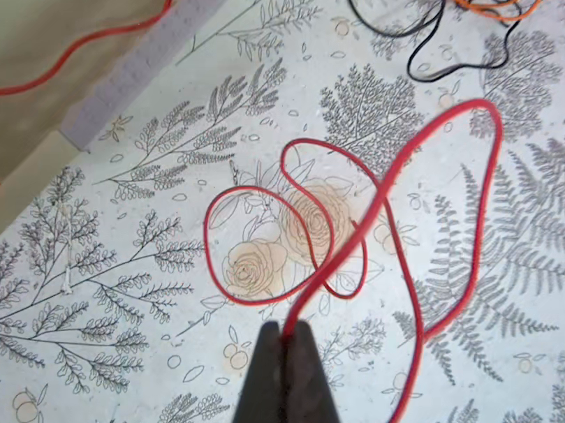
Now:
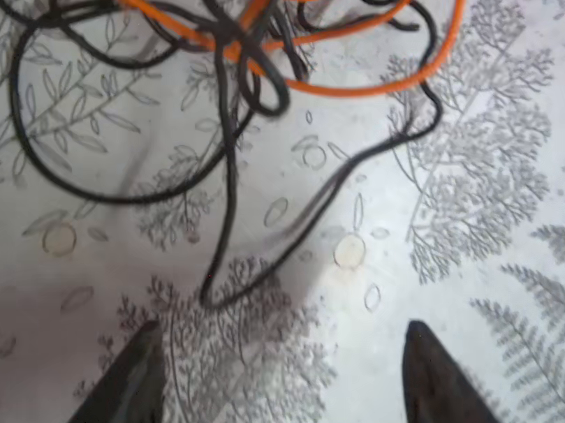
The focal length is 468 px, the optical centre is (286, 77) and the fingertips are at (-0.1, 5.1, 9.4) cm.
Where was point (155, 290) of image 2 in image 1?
[366, 69]
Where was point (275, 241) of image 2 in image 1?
[419, 78]
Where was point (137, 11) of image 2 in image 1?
out of view
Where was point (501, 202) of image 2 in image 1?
[518, 121]
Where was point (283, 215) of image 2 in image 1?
[426, 70]
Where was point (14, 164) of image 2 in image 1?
out of view
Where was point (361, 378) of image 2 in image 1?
[430, 158]
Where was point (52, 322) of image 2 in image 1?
[325, 57]
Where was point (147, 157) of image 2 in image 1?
[385, 17]
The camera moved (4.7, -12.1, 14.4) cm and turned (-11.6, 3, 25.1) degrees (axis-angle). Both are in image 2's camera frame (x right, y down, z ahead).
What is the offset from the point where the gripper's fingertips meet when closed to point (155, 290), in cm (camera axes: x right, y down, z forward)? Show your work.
In image 1: (366, 69)
Lens distortion: small
With the camera's turn undone = (366, 69) rotated by (11.6, -3, -25.1) degrees = (312, -53)
Shift in y = -53 - 290 = -343 px
Pixels from centre = -53 - 77 = -130 px
Depth = (focal length × move down - pixels from centre × move ahead) / shift = (468 × (-12.1) - (-130) × 14.4) / (-343) = (-5662.8 - (-1872)) / (-343) = -3790.8 / (-343) = 11.1 cm
Right of the camera ≈ -3.1 cm
Down from the camera ≈ 4.7 cm
From the fingertips = (right, down, depth) - fingertips = (-3.1, 4.7, 11.1) - (-0.1, 5.1, 9.4) = (-3.0, -0.4, 1.7) cm
Would closing now pinch that exact spot? no
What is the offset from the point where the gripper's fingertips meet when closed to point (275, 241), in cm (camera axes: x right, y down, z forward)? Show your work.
In image 1: (419, 78)
Lens distortion: small
With the camera's turn undone = (419, 78) rotated by (11.6, -3, -25.1) degrees = (364, -67)
Shift in y = -67 - 241 = -308 px
Pixels from centre = -67 - 77 = -144 px
Depth = (focal length × move down - pixels from centre × move ahead) / shift = (468 × (-12.1) - (-144) × 14.4) / (-308) = (-5662.8 - (-2073.6)) / (-308) = -3589.2 / (-308) = 11.7 cm
Right of the camera ≈ -0.3 cm
Down from the camera ≈ 3.8 cm
From the fingertips = (right, down, depth) - fingertips = (-0.3, 3.8, 11.7) - (-0.1, 5.1, 9.4) = (-0.2, -1.3, 2.3) cm
Would closing now pinch that exact spot? no
